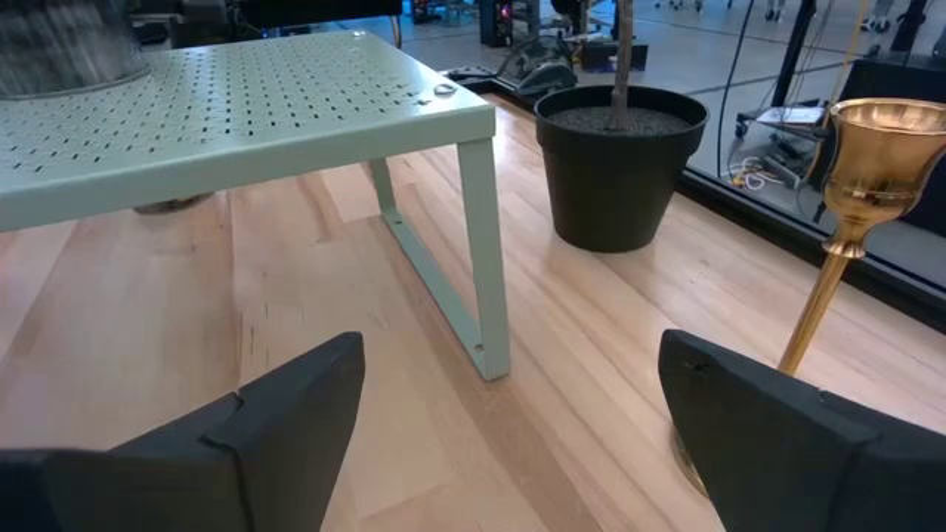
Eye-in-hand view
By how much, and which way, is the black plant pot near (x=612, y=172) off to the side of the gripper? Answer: About 8.3 cm to the right.
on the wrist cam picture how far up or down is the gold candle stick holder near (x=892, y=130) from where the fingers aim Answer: Move 4.6 cm up.
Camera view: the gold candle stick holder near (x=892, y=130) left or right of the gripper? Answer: right
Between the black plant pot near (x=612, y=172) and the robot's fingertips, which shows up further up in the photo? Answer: In the photo, the black plant pot near (x=612, y=172) appears further up.
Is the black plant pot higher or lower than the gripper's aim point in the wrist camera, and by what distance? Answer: About 0.6 cm up.
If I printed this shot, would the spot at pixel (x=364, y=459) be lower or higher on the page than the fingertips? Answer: The spot at pixel (x=364, y=459) is lower in the shot.
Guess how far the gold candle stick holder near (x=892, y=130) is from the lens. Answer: The camera is 12.5 cm from the gold candle stick holder near (x=892, y=130).
